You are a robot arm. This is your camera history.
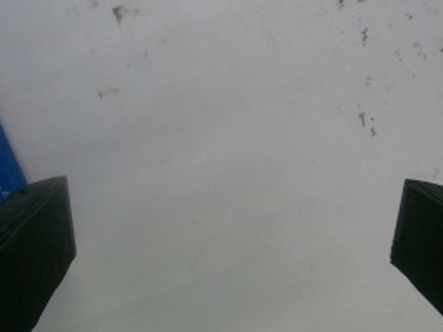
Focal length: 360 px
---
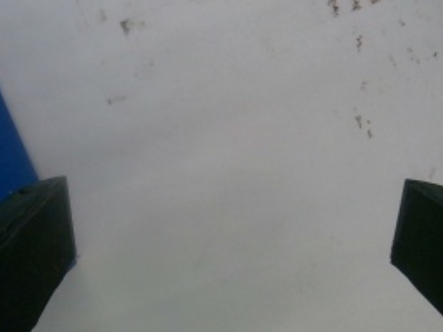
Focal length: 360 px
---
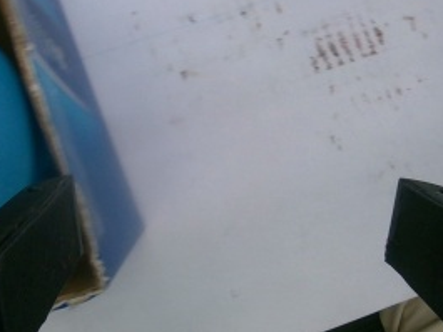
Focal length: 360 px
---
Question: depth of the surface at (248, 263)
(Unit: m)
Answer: 0.326m

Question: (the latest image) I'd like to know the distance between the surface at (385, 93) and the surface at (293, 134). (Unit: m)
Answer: 0.094m

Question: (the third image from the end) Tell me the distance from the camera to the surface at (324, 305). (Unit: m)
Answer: 0.222m

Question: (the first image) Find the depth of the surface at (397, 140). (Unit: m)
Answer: 0.215m

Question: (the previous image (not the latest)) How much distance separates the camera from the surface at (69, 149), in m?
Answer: 0.205m

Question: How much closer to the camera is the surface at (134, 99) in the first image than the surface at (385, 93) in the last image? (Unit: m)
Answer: 0.148m

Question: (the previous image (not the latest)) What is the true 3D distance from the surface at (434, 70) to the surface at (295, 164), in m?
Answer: 0.098m

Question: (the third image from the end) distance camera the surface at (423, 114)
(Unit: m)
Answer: 0.215m

